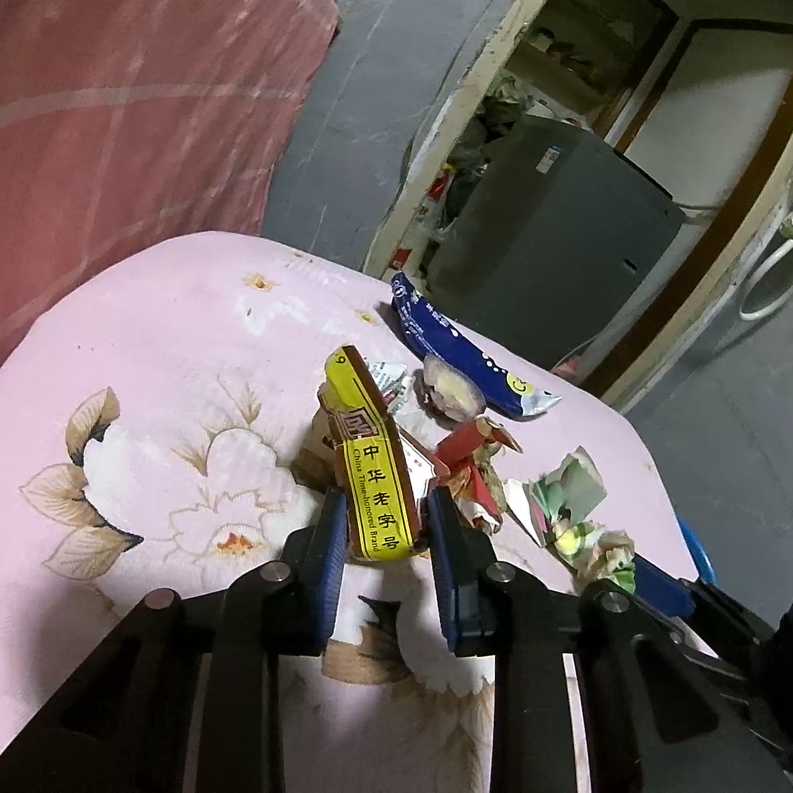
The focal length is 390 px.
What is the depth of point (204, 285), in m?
0.18
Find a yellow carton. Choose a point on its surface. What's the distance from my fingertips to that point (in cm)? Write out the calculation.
Where the fingertips would meet: at (383, 501), depth ≈ 13.1 cm
Yellow carton: at (375, 480), depth ≈ 11.1 cm
Forward = object depth - fingertip depth = 11.1 - 13.1 = -2.0 cm
Right of the fingertips ≈ -0.2 cm
Down from the fingertips ≈ -1.1 cm
Distance = √(forward² + right² + down²) = √((-2.0)² + (-0.2)² + (-1.1)²) = 2.3 cm
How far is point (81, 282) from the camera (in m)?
0.17
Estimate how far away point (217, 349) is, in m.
0.16
